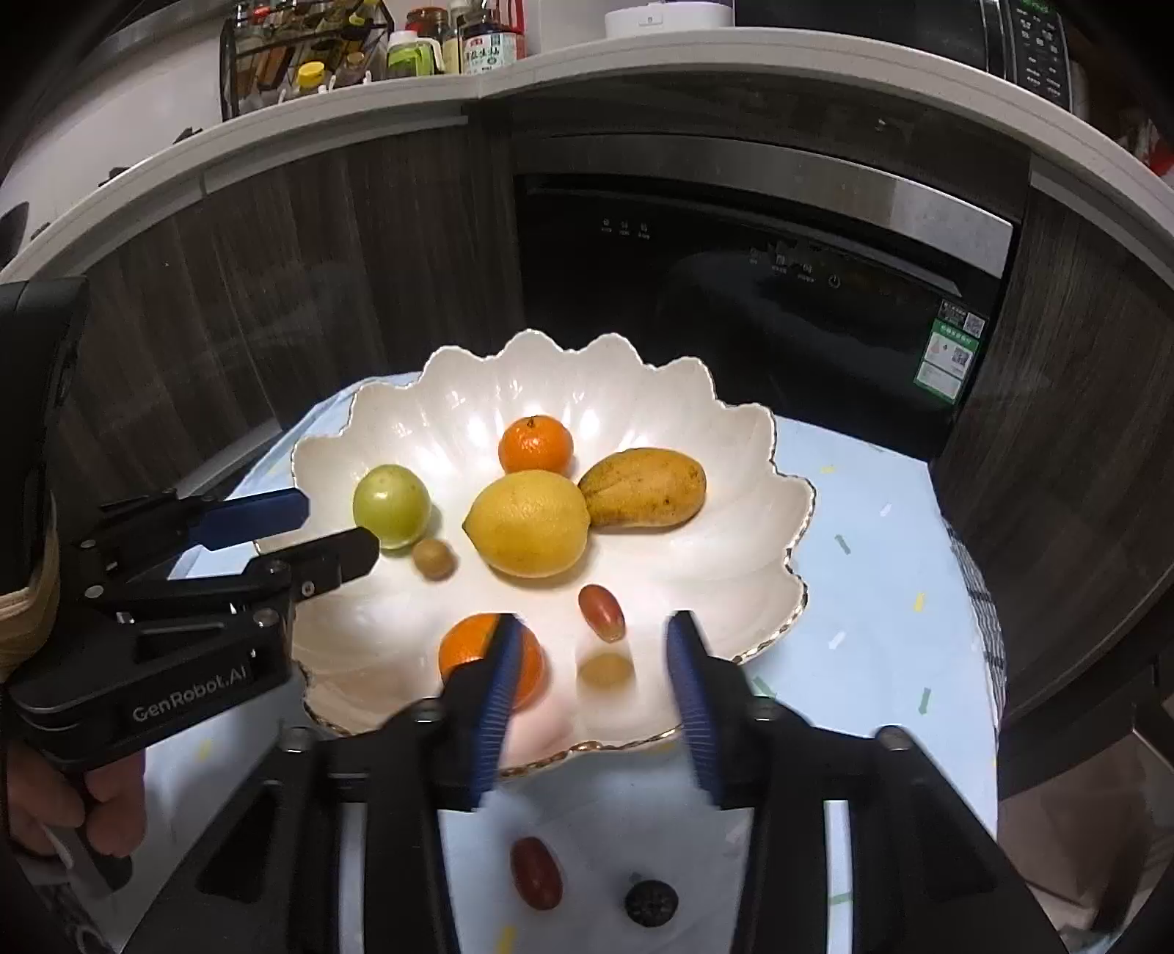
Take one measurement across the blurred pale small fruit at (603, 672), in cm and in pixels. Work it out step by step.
Actual size ≈ 2.6 cm
Edge pixels: (578, 676), (633, 668)
Apparent size = √((633 - 578)² + (676 - 668)²) = 56 px
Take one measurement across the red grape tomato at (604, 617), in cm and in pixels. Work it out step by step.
Actual size ≈ 3.1 cm
Edge pixels: (588, 585), (616, 641)
Apparent size = √((616 - 588)² + (641 - 585)²) = 63 px
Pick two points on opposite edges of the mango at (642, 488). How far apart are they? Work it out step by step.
Actual size ≈ 4.7 cm
Edge pixels: (642, 448), (642, 530)
Apparent size = 530 - 448 = 82 px
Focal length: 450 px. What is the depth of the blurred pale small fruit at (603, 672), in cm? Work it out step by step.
Distance from the camera = focal length · actual size / apparent size = 450 · 2.6 / 56 = 20.9 cm
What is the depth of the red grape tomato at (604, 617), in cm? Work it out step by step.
Distance from the camera = focal length · actual size / apparent size = 450 · 3.1 / 63 = 22.1 cm
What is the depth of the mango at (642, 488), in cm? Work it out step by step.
Distance from the camera = focal length · actual size / apparent size = 450 · 4.7 / 82 = 25.8 cm
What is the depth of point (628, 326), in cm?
53.6
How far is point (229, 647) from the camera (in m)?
0.072
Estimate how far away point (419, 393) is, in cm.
29.2
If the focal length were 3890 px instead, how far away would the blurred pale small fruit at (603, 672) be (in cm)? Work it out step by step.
Distance from the camera = focal length · actual size / apparent size = 3890 · 2.6 / 56 = 180.6 cm
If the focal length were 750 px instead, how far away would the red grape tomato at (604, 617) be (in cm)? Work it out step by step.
Distance from the camera = focal length · actual size / apparent size = 750 · 3.1 / 63 = 36.9 cm
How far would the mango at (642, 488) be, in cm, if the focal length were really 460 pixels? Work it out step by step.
Distance from the camera = focal length · actual size / apparent size = 460 · 4.7 / 82 = 26.4 cm
